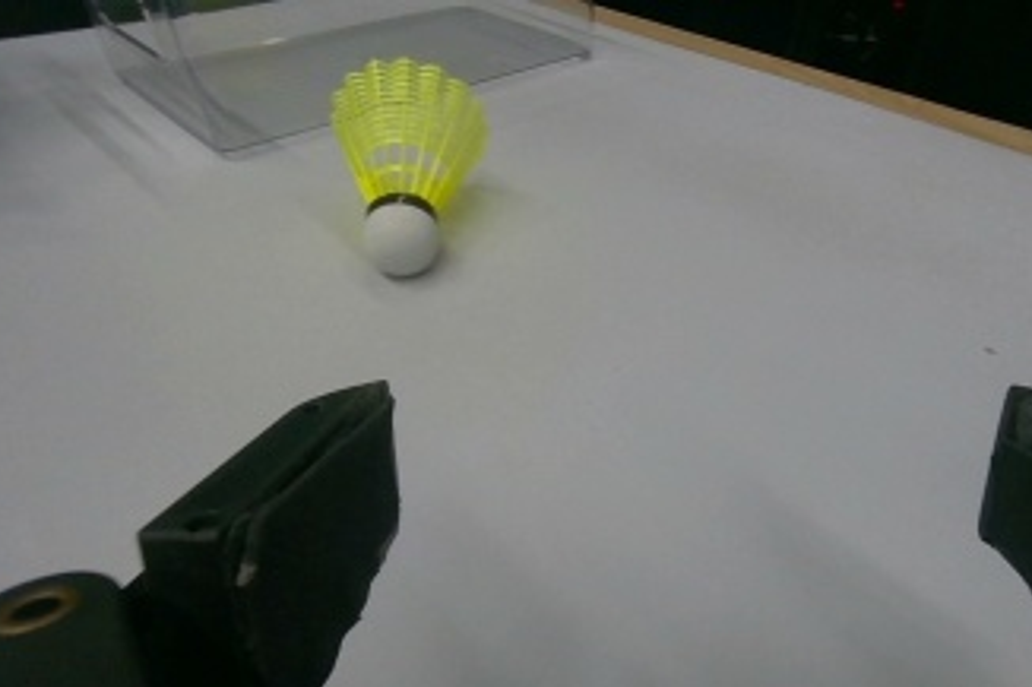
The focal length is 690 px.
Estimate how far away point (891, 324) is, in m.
0.255
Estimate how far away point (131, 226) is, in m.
0.282
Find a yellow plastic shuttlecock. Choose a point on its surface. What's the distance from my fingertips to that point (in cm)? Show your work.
Where the fingertips would meet: pixel (673, 419), depth ≈ 11.2 cm
Yellow plastic shuttlecock: pixel (409, 115), depth ≈ 26.8 cm
Forward = object depth - fingertip depth = 26.8 - 11.2 = 15.6 cm
Right of the fingertips ≈ -9.1 cm
Down from the fingertips ≈ -10.9 cm
Distance = √(forward² + right² + down²) = √(15.6² + (-9.1)² + (-10.9)²) = 21.1 cm
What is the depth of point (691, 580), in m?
0.172
